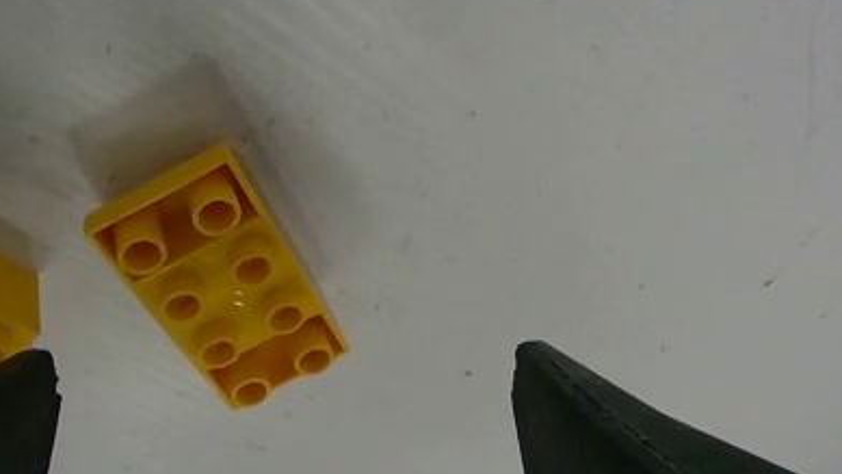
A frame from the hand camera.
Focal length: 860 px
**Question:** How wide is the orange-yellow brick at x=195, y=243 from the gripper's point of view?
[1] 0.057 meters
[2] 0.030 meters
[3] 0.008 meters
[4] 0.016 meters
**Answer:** [2] 0.030 meters

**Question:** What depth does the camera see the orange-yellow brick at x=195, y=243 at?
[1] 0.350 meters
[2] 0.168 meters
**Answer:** [2] 0.168 meters

